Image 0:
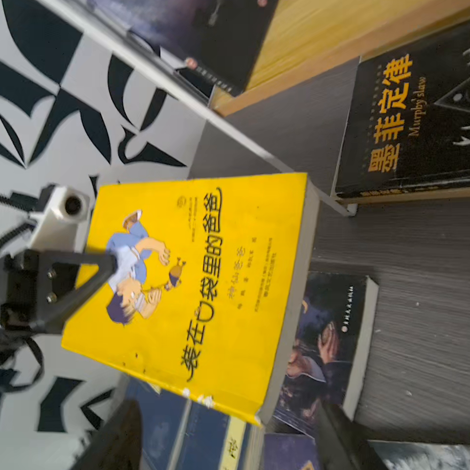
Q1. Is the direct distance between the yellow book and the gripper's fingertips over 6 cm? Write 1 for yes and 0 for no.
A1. 1

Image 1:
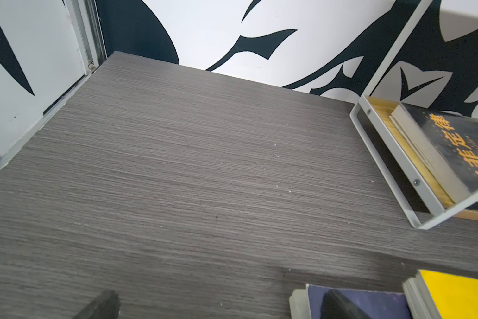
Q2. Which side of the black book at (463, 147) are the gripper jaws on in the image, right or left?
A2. Left.

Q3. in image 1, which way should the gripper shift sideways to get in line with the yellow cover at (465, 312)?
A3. Right.

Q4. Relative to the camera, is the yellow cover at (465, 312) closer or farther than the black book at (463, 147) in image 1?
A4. Closer.

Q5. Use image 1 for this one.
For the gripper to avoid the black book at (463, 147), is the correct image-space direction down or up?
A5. Down.

